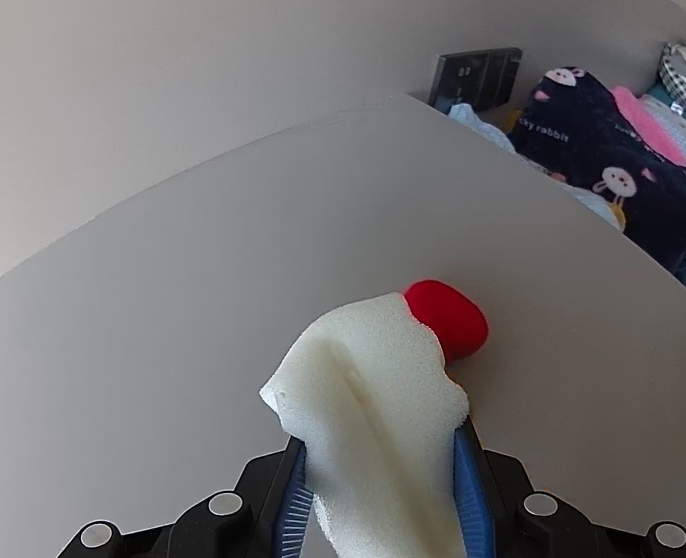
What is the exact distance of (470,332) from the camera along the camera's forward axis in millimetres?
204

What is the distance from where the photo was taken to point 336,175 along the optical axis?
0.998ft

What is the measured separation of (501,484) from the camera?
79mm

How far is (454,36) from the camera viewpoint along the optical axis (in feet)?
1.30

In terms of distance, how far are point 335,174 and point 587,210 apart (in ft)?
0.68

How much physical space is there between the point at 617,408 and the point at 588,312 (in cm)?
6.8

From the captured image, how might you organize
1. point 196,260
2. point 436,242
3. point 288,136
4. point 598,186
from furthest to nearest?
point 598,186, point 288,136, point 436,242, point 196,260

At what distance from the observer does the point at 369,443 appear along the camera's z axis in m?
0.10

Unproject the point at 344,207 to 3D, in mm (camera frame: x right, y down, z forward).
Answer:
(1, -47, 283)

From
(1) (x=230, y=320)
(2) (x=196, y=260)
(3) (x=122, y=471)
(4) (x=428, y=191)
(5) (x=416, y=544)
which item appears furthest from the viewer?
(4) (x=428, y=191)

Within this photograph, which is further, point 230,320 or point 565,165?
point 565,165

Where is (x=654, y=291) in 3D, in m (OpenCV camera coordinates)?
(0.231, 0.003, 0.266)

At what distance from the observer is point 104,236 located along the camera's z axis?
0.25 m

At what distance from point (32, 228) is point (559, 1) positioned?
0.66 m

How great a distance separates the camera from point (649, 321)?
246 millimetres

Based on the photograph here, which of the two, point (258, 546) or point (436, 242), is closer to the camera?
point (258, 546)

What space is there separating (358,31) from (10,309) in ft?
1.05

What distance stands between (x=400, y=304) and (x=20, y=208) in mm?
238

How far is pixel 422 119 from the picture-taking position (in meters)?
0.37

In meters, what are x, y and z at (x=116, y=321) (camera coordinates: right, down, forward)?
(-0.122, 0.020, 0.211)

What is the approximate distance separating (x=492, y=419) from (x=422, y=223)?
136 millimetres

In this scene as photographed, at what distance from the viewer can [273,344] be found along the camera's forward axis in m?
0.21

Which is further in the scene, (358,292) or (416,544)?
(358,292)
